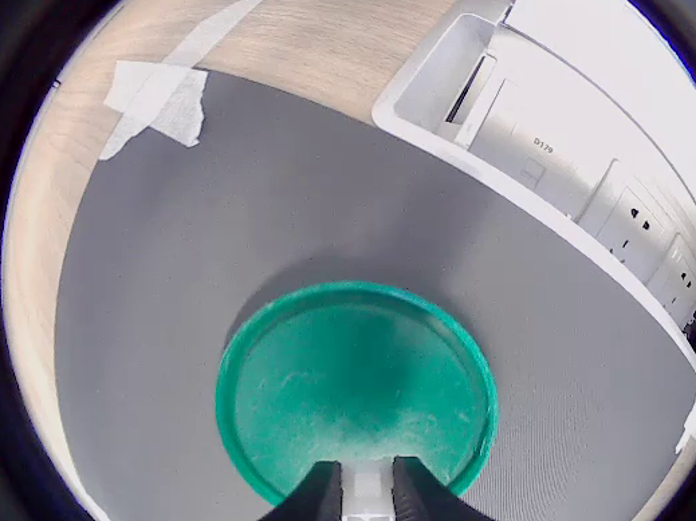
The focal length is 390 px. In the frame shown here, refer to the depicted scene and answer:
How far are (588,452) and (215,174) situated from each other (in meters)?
0.169

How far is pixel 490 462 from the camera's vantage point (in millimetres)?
99

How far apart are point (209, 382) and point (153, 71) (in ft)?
0.477

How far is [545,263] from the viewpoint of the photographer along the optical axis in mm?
103

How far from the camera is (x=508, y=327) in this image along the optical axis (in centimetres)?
10.2

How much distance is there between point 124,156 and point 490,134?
0.489 feet

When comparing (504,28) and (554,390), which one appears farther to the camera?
(504,28)

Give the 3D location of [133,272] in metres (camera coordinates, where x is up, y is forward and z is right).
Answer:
(-0.004, 0.115, -0.081)

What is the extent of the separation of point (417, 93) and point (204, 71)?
0.286 feet

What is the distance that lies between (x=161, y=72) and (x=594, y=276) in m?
0.199

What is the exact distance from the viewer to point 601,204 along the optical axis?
0.372 ft

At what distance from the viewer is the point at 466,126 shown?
0.383 ft

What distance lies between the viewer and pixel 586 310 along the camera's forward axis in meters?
0.100

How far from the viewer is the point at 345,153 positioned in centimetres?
11.1

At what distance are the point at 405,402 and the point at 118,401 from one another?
0.119 metres

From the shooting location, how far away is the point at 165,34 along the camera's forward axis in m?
0.130

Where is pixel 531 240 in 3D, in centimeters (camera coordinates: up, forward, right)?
(0.6, 10.4, 5.5)

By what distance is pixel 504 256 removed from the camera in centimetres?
10.4

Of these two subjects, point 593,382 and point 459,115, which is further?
point 459,115

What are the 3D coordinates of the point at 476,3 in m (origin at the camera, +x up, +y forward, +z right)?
(0.116, 0.112, 0.052)
